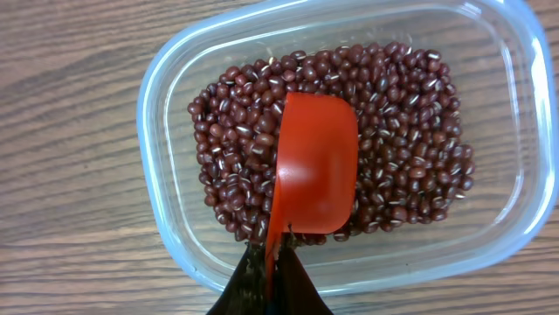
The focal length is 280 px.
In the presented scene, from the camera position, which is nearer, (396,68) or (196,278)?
(396,68)

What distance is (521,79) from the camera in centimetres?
17.2

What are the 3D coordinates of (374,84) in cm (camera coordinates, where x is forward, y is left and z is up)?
(13.8, -4.7, 3.5)

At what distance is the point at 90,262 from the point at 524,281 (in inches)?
11.43

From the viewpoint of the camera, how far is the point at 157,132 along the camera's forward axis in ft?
0.602

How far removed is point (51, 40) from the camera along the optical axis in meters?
0.185

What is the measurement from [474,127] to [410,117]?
0.069 meters

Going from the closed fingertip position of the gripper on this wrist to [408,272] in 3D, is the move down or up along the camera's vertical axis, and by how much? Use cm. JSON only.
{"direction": "down", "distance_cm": 4.1}

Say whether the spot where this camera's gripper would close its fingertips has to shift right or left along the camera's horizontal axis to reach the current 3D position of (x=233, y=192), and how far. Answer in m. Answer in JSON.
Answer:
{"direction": "left", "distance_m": 0.020}

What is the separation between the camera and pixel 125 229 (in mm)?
193

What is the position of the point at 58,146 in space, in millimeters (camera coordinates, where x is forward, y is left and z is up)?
(191, 149, 7)

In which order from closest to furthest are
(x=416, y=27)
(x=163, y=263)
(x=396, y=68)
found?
(x=396, y=68) < (x=416, y=27) < (x=163, y=263)

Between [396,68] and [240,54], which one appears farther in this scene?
[240,54]

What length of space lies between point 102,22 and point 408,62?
18.8 cm

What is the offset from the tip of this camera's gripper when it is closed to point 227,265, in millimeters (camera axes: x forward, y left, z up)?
(96, 33, -39)

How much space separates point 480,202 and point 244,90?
6.41 inches

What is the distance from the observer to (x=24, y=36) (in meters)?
0.186

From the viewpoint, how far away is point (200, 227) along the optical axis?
0.190 meters

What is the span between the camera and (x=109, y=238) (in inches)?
7.65

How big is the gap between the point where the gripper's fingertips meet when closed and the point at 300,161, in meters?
0.035

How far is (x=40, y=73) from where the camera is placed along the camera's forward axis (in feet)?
0.615

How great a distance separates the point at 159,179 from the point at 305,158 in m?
0.122

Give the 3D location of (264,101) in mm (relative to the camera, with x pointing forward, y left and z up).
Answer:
(134, 6, 26)

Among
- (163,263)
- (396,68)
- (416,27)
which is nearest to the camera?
(396,68)

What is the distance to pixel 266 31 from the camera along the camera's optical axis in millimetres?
177

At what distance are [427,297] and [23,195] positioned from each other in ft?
0.929
